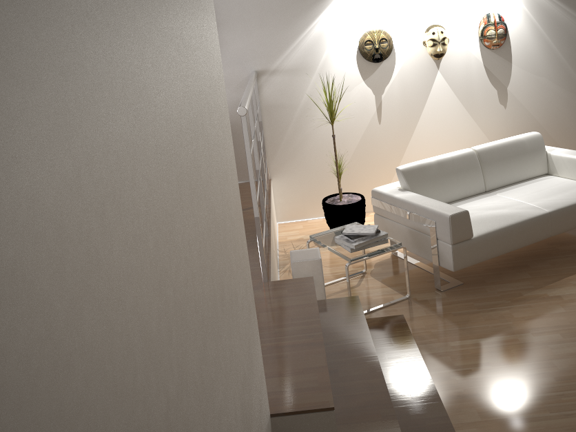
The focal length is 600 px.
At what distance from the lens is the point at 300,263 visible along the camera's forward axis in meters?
3.80

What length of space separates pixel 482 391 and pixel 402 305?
0.98m

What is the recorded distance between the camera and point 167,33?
106cm

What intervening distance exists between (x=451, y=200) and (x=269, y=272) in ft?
5.74

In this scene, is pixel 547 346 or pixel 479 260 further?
pixel 479 260

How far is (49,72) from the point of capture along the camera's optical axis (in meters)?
0.50

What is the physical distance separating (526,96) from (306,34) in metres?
2.14

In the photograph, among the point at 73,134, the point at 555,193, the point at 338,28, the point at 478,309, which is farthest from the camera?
the point at 338,28

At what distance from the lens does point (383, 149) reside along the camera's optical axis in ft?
18.9

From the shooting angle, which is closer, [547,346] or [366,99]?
[547,346]

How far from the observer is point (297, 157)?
18.9 ft

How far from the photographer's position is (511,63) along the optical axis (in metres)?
5.52

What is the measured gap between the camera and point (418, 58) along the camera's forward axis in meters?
5.48

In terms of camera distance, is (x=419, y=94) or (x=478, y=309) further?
(x=419, y=94)

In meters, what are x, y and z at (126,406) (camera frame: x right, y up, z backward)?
(-0.16, -0.19, -0.65)

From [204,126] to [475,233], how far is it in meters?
3.09

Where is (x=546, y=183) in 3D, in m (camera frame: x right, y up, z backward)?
(2.06, 0.26, -4.89)

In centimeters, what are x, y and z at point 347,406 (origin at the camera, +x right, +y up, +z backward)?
(25, -80, -273)

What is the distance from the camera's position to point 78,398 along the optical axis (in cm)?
52

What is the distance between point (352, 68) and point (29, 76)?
526cm

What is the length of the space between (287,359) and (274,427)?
1.24 ft

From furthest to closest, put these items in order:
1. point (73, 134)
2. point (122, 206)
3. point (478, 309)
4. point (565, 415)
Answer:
point (478, 309) > point (565, 415) > point (122, 206) > point (73, 134)

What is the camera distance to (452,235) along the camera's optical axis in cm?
400
